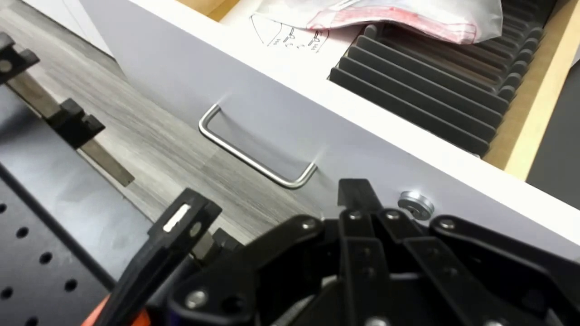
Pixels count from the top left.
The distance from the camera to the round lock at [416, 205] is 9.6 inches.
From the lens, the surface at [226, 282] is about 3.6 inches away.
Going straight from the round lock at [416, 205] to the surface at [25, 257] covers 10.6 inches.
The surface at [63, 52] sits 56.0 inches from the camera.
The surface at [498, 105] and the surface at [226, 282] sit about 11.9 inches from each other.
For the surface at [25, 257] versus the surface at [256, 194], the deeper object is the surface at [256, 194].
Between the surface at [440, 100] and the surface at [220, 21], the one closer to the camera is the surface at [440, 100].
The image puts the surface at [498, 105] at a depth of 11.7 inches.
